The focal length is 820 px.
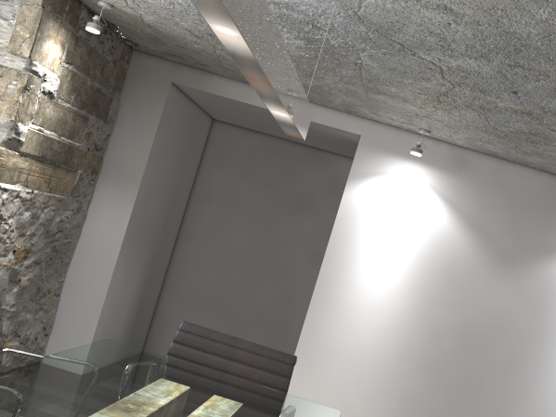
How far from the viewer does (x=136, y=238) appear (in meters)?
5.78

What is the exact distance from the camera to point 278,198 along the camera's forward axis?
677 centimetres

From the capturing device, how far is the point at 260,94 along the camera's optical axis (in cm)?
235

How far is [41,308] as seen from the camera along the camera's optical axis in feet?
17.3

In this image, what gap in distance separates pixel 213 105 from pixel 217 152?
0.86 meters

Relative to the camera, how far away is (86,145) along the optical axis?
5.19m

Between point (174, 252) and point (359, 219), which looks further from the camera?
point (174, 252)

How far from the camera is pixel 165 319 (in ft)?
22.3

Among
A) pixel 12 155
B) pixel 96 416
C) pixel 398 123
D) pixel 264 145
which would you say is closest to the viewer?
pixel 96 416

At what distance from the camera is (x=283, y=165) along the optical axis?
267 inches

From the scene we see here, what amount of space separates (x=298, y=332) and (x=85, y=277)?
1918 mm

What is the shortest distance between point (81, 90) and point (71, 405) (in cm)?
311

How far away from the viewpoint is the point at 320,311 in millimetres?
5303

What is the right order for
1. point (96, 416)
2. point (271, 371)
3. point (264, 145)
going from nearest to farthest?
point (96, 416), point (271, 371), point (264, 145)

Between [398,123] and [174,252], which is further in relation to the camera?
[174,252]

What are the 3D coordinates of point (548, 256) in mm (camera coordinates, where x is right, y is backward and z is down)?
(1731, -5149, 308)

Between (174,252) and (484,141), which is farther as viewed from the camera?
(174,252)

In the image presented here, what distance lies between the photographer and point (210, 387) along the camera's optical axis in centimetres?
275

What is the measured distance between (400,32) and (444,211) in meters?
2.25

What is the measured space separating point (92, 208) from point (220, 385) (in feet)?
9.66

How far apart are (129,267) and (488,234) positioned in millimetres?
2462

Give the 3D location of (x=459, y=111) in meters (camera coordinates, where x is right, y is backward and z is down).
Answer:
(0.95, -4.26, -0.50)

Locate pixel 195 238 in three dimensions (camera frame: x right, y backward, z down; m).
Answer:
(-0.67, -6.83, 0.25)
